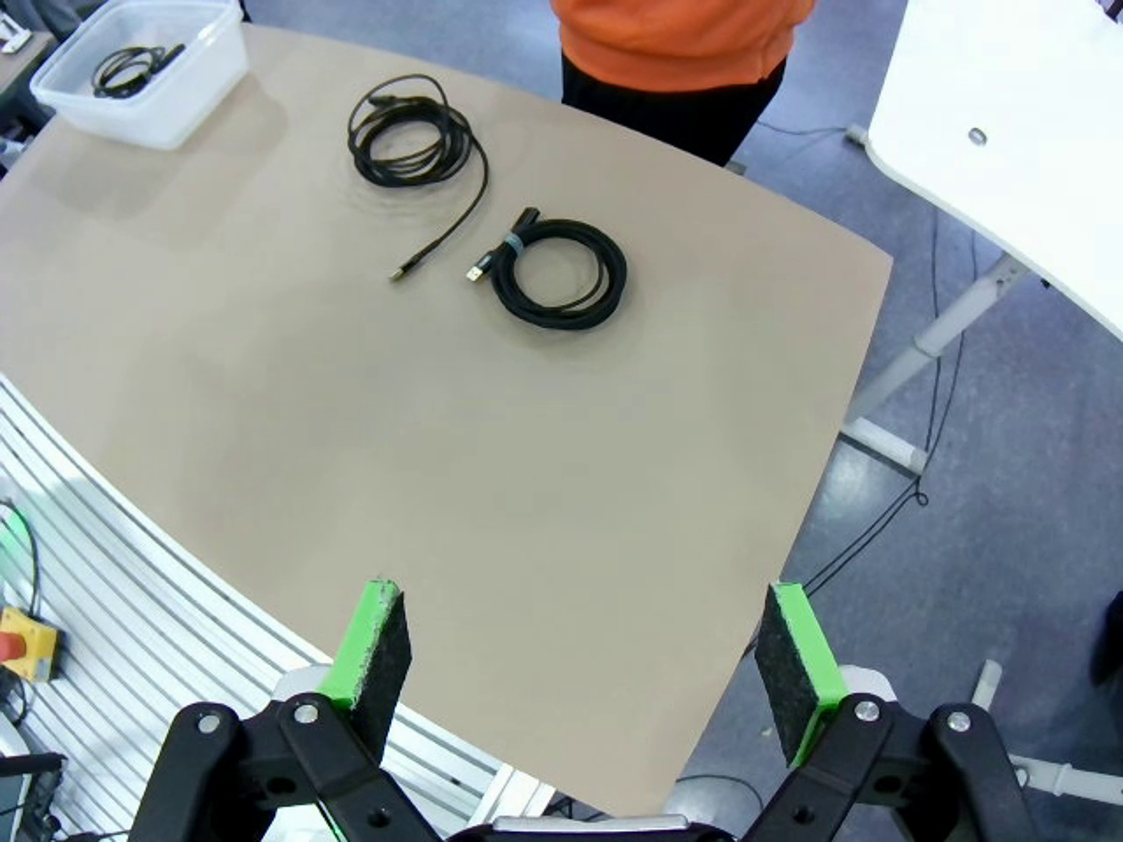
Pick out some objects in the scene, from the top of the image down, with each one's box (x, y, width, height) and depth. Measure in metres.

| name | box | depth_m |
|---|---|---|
| clear plastic container | [30, 0, 217, 149] | 0.608 |
| white table | [842, 0, 281, 474] | 0.690 |
| coiled black cable | [91, 44, 95, 56] | 0.688 |
| coiled black cable | [347, 74, 143, 207] | 0.642 |
| coiled black cable | [467, 207, 161, 123] | 0.547 |

